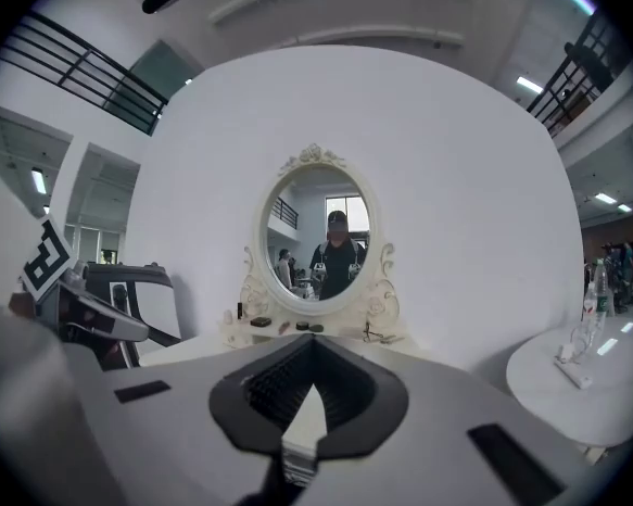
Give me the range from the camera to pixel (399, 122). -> 59.5 cm
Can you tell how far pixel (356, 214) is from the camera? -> 62.3 cm
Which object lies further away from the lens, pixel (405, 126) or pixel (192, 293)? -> pixel (192, 293)
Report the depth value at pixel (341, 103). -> 65.9 cm
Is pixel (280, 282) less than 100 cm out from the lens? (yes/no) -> yes
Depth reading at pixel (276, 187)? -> 69.1 cm
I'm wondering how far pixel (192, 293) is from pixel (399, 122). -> 134.8 cm
